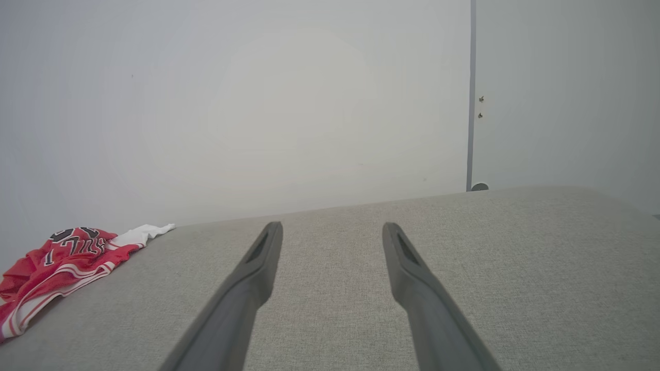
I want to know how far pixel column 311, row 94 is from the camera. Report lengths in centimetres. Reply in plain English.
Approximately 57.9 cm.
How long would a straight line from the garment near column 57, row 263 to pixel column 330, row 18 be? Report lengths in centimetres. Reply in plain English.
roughly 65.6 cm
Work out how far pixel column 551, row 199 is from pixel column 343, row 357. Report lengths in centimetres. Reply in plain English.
About 39.1 cm, straight-line.
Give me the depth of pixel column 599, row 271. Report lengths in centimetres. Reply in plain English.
Approximately 24.4 cm.
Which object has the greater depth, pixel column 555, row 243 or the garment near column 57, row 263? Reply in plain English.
The garment near column 57, row 263 lies farther out.
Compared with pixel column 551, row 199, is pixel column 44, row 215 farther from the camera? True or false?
true
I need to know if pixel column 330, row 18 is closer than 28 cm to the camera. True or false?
false
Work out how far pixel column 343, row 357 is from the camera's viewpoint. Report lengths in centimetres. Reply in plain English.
It's about 21.7 cm away.
